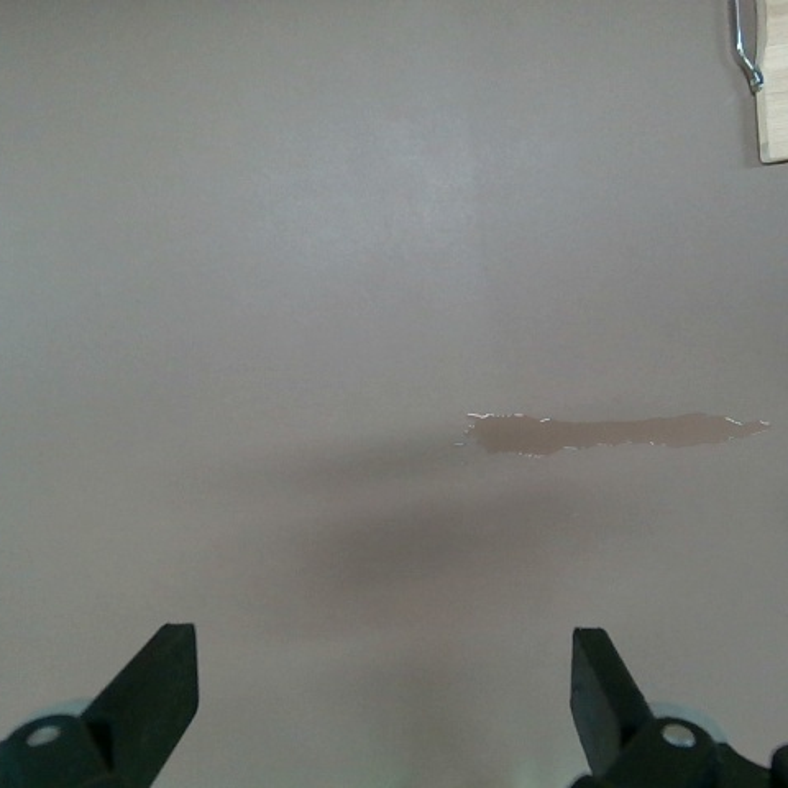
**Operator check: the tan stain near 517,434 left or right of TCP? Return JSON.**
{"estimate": "right"}

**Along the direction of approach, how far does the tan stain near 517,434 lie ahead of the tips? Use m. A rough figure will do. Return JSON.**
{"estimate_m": 0.43}

